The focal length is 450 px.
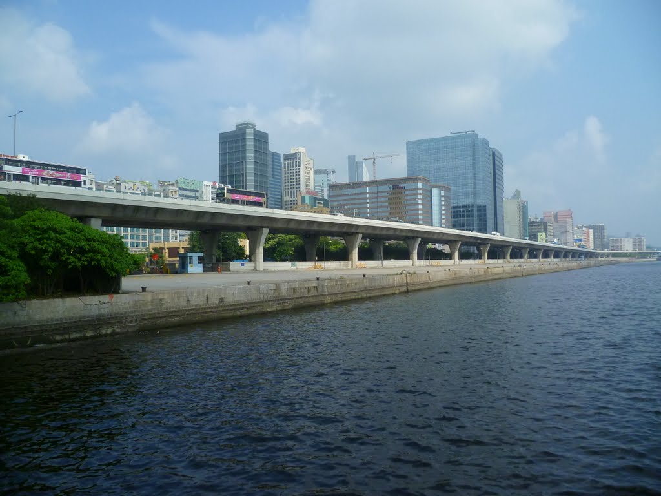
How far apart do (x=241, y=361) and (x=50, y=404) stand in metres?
6.90

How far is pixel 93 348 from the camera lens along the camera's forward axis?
22.0m

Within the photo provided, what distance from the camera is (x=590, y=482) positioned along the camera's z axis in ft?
28.0

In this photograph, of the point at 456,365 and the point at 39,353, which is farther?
the point at 39,353

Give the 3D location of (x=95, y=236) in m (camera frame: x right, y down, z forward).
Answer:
(-13.29, -0.64, 25.42)

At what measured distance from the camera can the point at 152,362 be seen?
18.8 metres

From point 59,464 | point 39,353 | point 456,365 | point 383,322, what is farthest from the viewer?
point 383,322

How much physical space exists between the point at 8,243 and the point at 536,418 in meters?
24.1

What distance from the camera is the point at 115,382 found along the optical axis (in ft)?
51.9

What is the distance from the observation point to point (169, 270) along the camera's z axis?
7181 cm

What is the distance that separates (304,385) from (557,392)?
25.8ft

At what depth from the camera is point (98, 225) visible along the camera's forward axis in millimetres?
48438

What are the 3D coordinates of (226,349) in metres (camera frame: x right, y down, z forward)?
(-4.83, 4.74, 21.00)

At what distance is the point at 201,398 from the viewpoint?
13.7m

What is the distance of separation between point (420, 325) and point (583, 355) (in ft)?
33.0

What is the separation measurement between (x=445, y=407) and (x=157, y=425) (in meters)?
7.76

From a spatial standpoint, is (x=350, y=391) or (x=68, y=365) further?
(x=68, y=365)

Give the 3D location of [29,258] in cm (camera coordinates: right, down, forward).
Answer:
(-1554, 55, 2323)

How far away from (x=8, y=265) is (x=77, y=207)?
28.7m

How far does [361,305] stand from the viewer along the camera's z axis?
134ft

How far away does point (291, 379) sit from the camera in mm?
15617

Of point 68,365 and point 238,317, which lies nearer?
point 68,365

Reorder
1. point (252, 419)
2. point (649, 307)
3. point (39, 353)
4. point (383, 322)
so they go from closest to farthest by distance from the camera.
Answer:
point (252, 419), point (39, 353), point (383, 322), point (649, 307)
